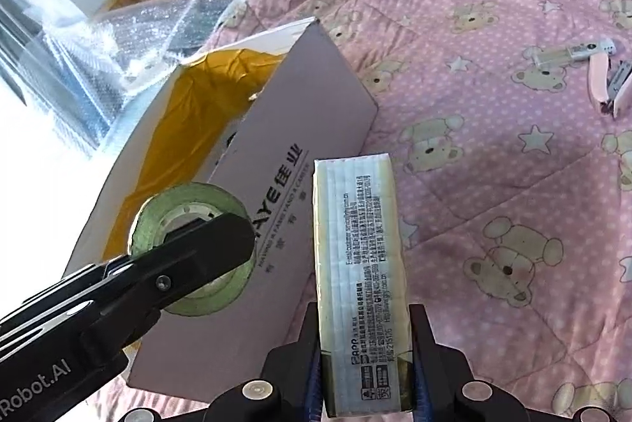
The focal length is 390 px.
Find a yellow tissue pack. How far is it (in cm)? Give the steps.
Pixel: (361, 276)
Endpoints: (317, 288), (405, 283)
Size in the image = sqrt((405 - 317)^2 + (288 - 283)^2) = 88 px
True size ≈ 2.3 cm
Depth = focal length * true size / size in the image = 390 * 2.3 / 88 = 10.2 cm
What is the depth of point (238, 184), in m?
0.257
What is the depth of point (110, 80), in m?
0.864
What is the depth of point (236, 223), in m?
0.134
